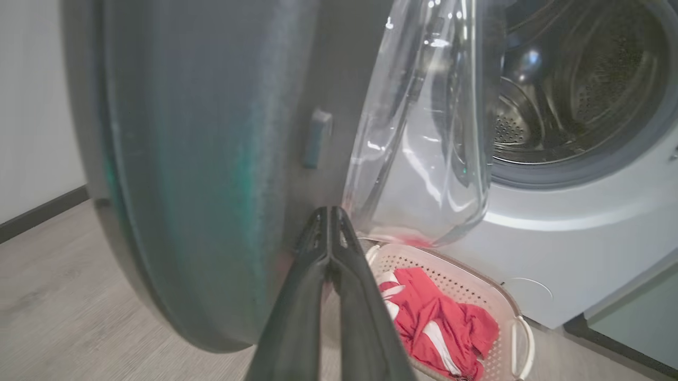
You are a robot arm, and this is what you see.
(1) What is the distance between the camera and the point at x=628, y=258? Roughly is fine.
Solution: roughly 17 in
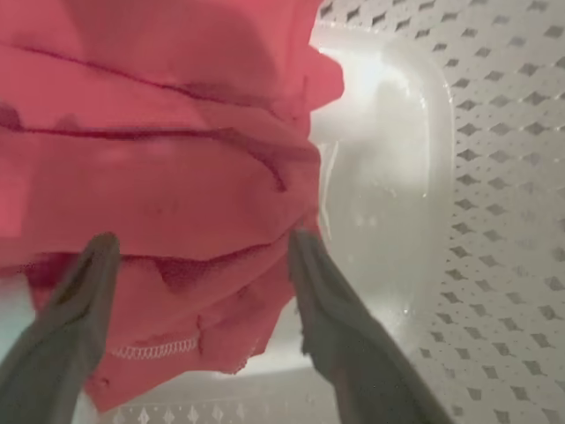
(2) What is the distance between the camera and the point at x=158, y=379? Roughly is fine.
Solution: roughly 7 in
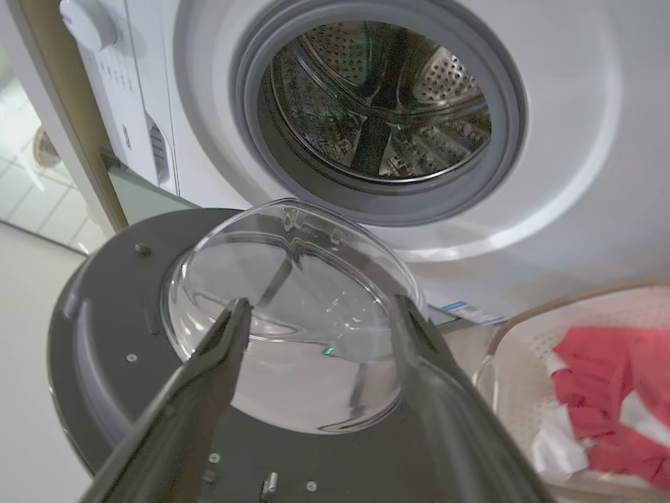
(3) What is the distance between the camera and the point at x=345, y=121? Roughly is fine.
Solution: roughly 29 in
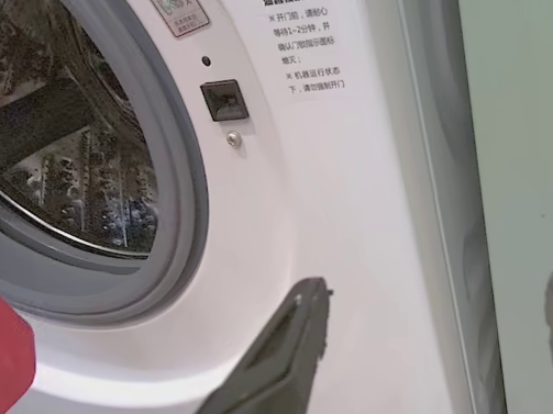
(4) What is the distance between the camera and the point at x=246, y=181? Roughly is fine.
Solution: roughly 13 in
